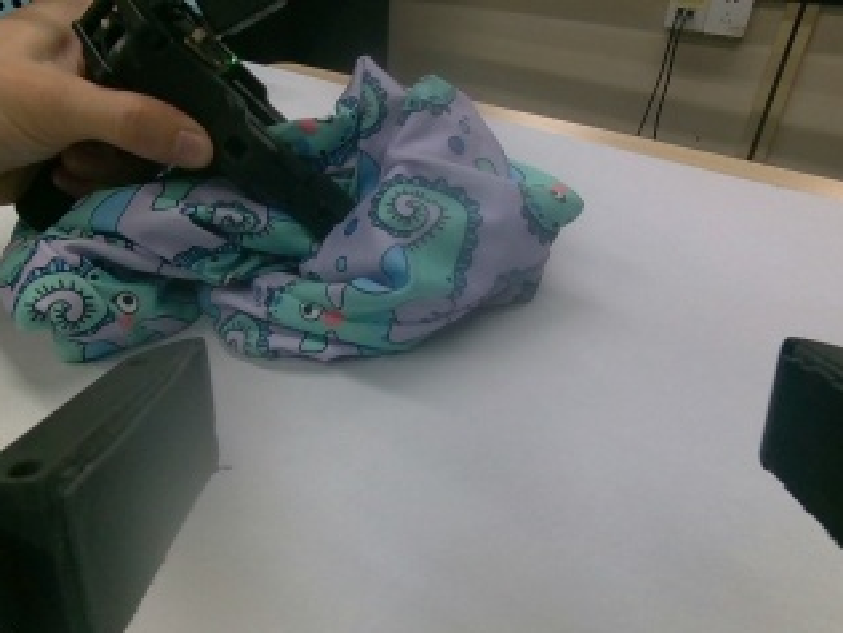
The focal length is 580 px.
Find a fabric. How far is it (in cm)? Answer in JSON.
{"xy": [166, 252], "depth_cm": 22.5}
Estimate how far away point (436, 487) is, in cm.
18.7
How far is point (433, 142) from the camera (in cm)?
23.0
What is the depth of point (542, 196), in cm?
23.7
